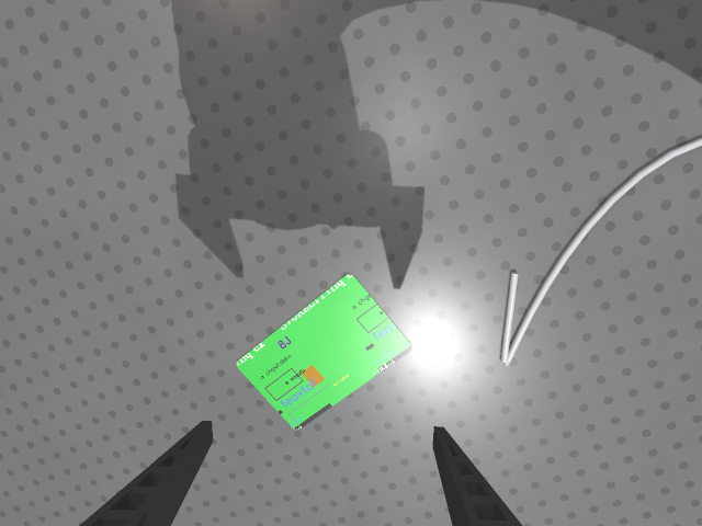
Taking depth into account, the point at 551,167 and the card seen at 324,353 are 148 mm apart.
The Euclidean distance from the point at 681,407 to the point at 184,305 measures 270 mm.
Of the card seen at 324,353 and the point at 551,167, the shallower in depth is the point at 551,167.
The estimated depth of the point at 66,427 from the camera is 230 mm.
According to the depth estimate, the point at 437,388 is 203 mm from the camera.
